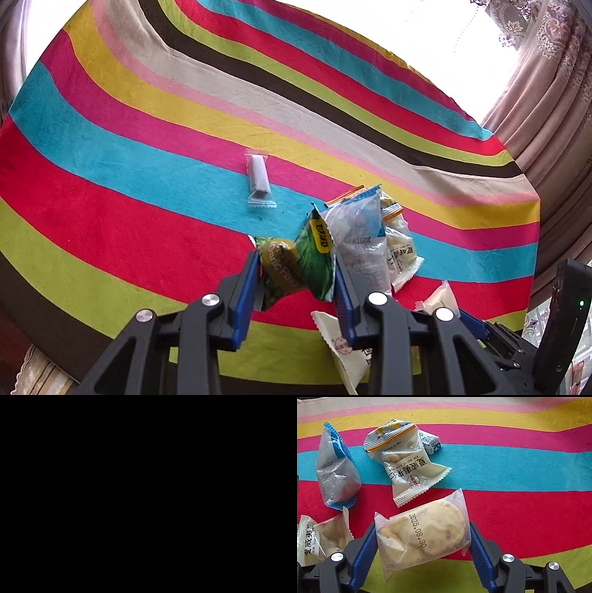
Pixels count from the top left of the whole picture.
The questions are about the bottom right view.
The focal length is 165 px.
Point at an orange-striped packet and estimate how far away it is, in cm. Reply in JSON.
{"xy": [390, 435], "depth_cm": 17.3}
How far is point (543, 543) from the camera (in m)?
0.114
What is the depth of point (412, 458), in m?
0.164
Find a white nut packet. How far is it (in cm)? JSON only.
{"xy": [411, 472], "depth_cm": 16.8}
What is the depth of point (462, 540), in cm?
10.3
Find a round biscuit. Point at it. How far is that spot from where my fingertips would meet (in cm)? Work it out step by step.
Where the fingertips would meet: pixel (424, 529), depth ≈ 12.9 cm
Round biscuit: pixel (424, 533), depth ≈ 10.4 cm
Ahead = object depth − fingertip depth = 10.4 − 12.9 = -2.5 cm
Right of the fingertips ≈ 0.0 cm
Down from the fingertips ≈ -0.4 cm
Distance = √(ahead² + right² + down²) = √((-2.5)² + 0.0² + (-0.4)²) = 2.5 cm
